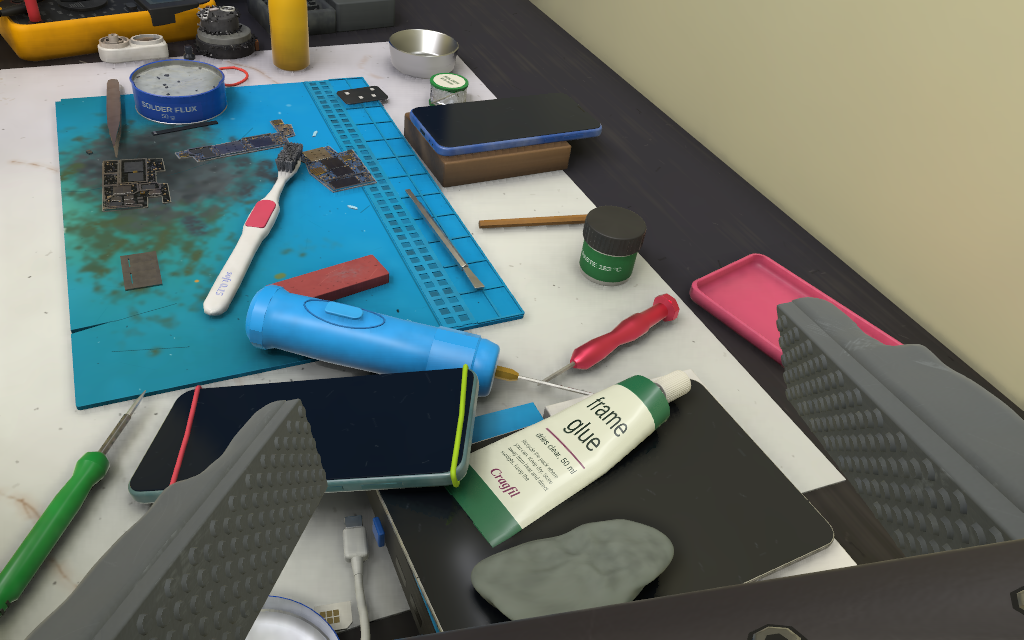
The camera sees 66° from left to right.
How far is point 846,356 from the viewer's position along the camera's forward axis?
0.460 ft

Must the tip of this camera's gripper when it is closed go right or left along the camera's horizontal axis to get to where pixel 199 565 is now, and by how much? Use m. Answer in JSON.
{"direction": "left", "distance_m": 0.058}

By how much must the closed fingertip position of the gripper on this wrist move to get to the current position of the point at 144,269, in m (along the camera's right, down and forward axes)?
(-0.229, -0.049, 0.293)

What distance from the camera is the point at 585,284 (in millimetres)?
526

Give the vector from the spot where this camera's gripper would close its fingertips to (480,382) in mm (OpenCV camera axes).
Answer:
(-23, 14, 231)

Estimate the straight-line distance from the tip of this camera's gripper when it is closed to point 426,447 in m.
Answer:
0.17

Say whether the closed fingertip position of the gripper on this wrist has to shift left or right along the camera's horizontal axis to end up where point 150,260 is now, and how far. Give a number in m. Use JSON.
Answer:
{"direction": "left", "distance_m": 0.229}

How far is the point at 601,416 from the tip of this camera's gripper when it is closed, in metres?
0.19

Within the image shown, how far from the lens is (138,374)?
0.41 meters

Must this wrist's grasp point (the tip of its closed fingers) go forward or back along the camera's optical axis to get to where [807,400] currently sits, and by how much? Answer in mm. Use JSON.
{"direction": "back", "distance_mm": 21}

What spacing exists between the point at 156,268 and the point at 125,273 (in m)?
0.02

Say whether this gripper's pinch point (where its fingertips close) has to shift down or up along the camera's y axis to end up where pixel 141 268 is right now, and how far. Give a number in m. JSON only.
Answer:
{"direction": "up", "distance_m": 0.050}

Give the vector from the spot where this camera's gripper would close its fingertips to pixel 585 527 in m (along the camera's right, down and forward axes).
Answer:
(0.023, 0.066, 0.138)

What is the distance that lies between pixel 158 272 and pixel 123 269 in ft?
0.07

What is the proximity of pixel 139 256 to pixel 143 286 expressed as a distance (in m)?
0.03

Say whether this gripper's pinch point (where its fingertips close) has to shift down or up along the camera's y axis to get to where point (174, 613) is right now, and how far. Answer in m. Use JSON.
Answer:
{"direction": "down", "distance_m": 0.026}

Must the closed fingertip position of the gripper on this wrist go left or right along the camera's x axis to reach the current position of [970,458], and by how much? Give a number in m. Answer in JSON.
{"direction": "right", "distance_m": 0.052}

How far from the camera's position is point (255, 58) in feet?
2.40

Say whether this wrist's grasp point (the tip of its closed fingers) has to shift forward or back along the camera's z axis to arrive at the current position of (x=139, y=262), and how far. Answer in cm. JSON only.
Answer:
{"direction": "forward", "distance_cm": 29.8}

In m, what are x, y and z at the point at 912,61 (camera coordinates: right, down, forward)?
(0.262, -0.169, 0.516)
